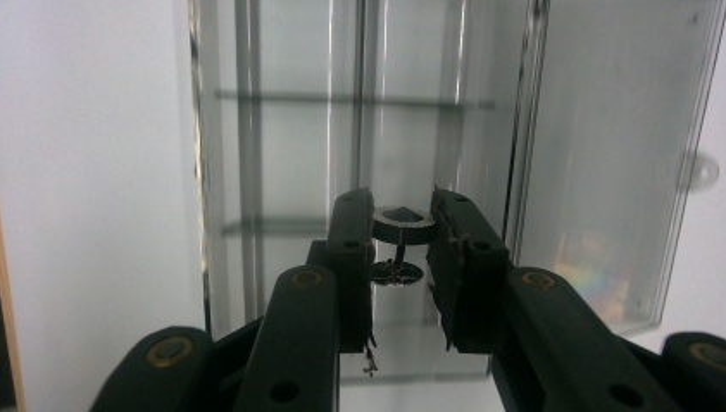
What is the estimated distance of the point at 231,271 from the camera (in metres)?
0.192

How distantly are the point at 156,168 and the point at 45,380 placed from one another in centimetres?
13.0

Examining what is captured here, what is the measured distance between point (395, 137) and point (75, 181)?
15.4 centimetres

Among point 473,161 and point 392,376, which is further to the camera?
point 392,376

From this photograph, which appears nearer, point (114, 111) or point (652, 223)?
point (114, 111)

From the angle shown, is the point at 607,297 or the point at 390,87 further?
the point at 607,297

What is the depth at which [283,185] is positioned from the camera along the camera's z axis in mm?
185

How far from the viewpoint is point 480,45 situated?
7.09 inches

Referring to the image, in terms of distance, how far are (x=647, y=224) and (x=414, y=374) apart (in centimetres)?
15.7

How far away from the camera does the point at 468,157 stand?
192 mm

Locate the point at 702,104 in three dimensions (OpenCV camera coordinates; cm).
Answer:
(17.8, -5.3, 19.4)

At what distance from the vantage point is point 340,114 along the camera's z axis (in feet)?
0.592

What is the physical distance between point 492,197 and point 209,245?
0.148 meters

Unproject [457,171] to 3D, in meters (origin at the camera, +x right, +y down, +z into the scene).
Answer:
(0.049, -0.018, 0.193)

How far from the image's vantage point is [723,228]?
21.8cm

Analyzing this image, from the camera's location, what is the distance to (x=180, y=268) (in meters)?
0.190

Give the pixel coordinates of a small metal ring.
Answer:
[404, 224]

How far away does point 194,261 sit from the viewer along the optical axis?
0.189 m
